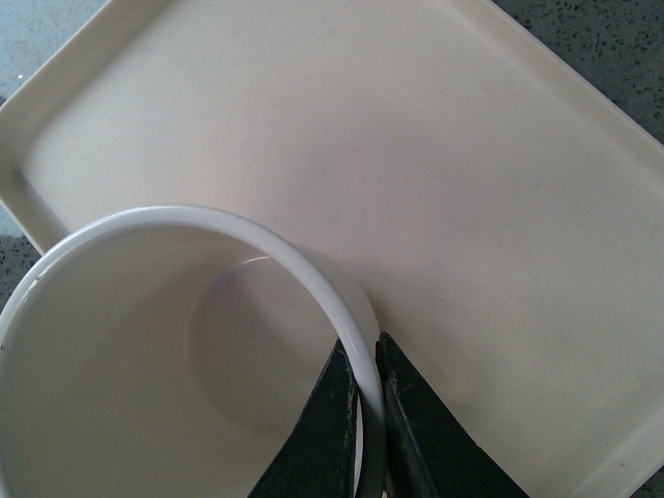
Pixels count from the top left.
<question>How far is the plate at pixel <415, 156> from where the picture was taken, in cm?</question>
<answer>18.0 cm.</answer>
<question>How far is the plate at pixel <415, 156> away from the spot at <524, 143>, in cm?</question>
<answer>4.6 cm.</answer>
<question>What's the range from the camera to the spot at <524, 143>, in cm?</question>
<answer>17.6 cm.</answer>
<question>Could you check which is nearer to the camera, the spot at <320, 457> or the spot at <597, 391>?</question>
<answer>The spot at <320, 457>.</answer>
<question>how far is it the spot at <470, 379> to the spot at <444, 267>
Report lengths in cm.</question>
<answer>4.7 cm.</answer>
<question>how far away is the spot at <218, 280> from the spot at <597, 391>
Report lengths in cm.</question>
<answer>16.1 cm.</answer>
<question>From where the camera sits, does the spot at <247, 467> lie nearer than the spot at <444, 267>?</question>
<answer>Yes.</answer>
